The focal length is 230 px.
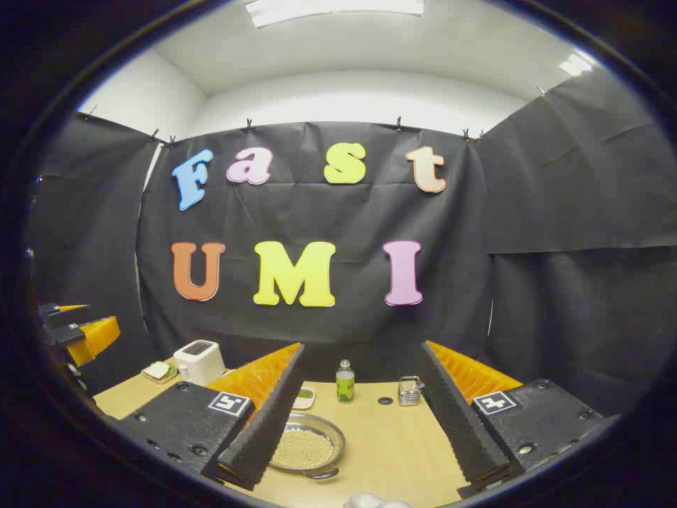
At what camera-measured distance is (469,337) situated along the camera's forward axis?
883mm

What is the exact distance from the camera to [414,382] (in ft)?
2.127

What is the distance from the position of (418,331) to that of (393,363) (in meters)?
0.206

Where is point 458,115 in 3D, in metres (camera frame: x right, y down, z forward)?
(0.745, -1.032, 1.057)

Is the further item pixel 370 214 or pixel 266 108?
pixel 266 108

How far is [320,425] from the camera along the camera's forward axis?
19.82 inches

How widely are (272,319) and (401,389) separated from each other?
62.2cm

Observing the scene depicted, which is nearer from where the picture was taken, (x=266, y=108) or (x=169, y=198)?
(x=169, y=198)

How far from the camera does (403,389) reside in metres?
0.623

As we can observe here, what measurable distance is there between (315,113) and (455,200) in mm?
989

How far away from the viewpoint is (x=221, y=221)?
980 mm

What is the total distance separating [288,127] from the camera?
3.470ft

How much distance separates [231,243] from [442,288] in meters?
0.989

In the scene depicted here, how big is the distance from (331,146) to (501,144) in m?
0.873

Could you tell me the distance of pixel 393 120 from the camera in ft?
3.548

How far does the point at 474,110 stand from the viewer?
1.058 m

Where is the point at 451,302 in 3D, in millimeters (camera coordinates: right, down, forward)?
(507, 247, 914)

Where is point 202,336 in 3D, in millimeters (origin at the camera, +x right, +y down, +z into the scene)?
(-647, 425, 866)

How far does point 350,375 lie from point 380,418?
0.663 feet

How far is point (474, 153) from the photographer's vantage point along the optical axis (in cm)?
97.2

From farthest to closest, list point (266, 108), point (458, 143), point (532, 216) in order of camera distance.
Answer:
point (266, 108)
point (458, 143)
point (532, 216)

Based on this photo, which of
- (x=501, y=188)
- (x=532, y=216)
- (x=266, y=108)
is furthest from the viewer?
(x=266, y=108)
